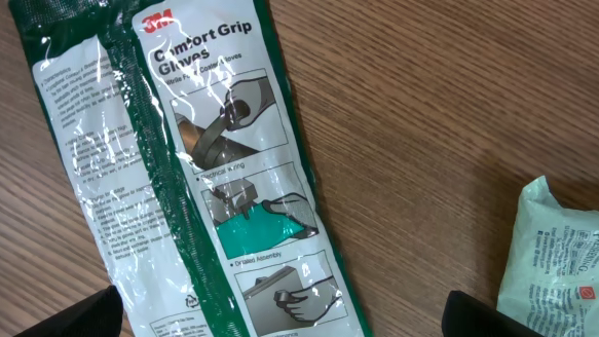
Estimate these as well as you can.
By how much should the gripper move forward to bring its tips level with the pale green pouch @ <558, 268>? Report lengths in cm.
4.4 cm.
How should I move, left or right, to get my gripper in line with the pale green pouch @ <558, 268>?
Right.
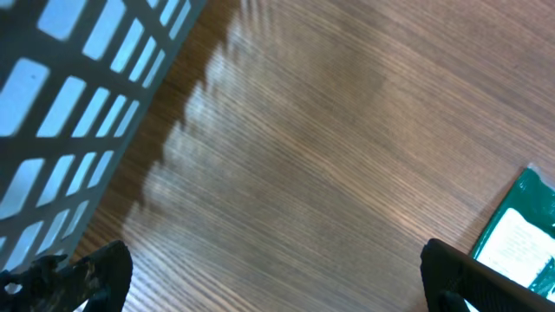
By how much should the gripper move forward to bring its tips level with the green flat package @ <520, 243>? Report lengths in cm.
11.0 cm.
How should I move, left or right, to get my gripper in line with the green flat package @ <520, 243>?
Right.
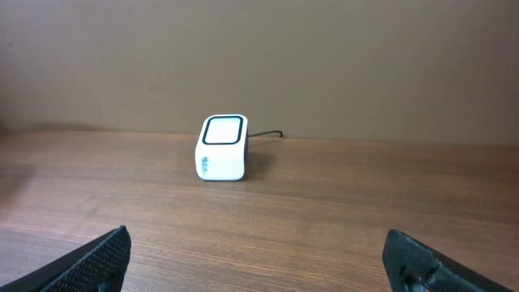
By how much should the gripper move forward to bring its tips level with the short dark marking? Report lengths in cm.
34.5 cm.
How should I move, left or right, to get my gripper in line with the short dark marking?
Left.
